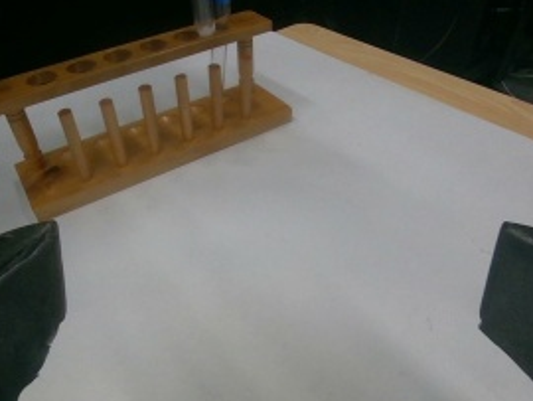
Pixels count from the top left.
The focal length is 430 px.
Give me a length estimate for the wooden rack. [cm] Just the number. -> 20
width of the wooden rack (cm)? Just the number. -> 10
